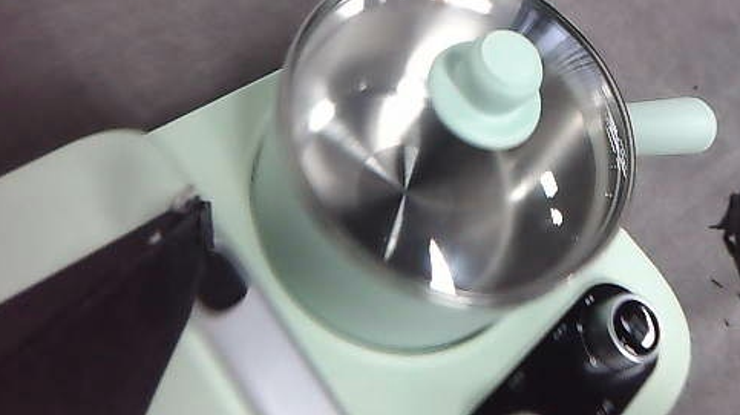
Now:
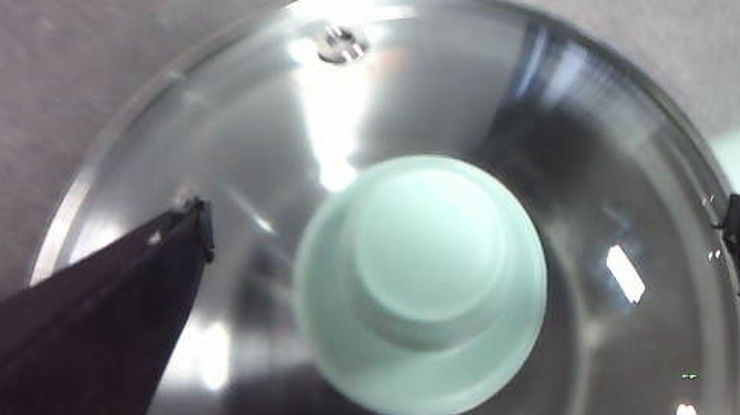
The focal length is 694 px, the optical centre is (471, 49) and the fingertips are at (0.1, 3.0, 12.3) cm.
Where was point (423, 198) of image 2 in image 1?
[509, 41]
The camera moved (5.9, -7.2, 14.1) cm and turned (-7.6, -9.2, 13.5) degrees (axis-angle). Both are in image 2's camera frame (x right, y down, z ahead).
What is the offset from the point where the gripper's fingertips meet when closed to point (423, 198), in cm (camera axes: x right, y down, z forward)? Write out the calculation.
Same point in image 1: (509, 41)
Lens distortion: small
With the camera's turn undone = (509, 41) rotated by (7.6, 9.2, -13.5) degrees = (609, -75)
Disparity in y = -75 - 198 = -273 px
Pixels from centre = -75 - 49 = -124 px
Depth = (focal length * move down - pixels from centre * move ahead) / disparity = (694 * (-7.2) - (-124) * 14.1) / (-273) = (-4996.8 - (-1748.4)) / (-273) = -3248.4 / (-273) = 11.9 cm
Right of the camera = (x - centre x) * depth / focal length = (423 - 471) * 11.9 / 694 = -0.8 cm
Down from the camera = (y - centre y) * depth / focal length = (198 - 49) * 11.9 / 694 = 2.6 cm
Offset = (right, down, depth) - fingertips = (-0.8, 2.6, 11.9) - (0.1, 3.0, 12.3) = (-0.9, -0.4, -0.4) cm
Between the fingers? yes
